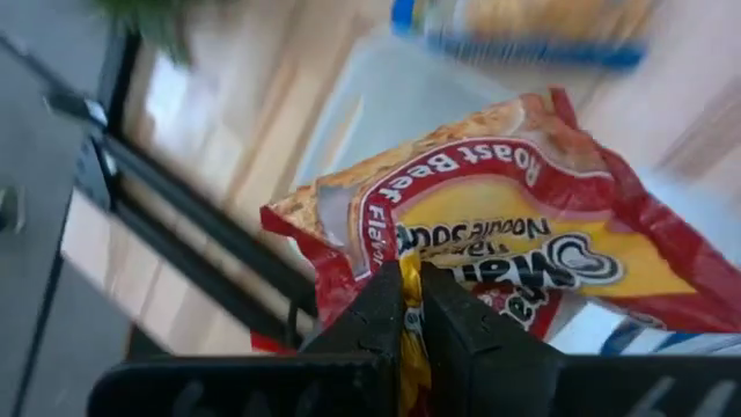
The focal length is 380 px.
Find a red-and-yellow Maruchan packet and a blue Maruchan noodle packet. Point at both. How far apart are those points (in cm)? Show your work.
Red-and-yellow Maruchan packet: pixel (518, 206), depth ≈ 11.2 cm
Blue Maruchan noodle packet: pixel (585, 33), depth ≈ 22.0 cm
Difference across the image ≈ 13.3 cm
Depth difference = 22.0 - 11.2 = 10.8 cm
Distance = sqrt(difference across the image^2 + depth difference^2) = sqrt(13.3^2 + 10.8^2) = 17.1 cm
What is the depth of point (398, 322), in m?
0.071
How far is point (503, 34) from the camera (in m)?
0.235
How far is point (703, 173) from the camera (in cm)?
21.4
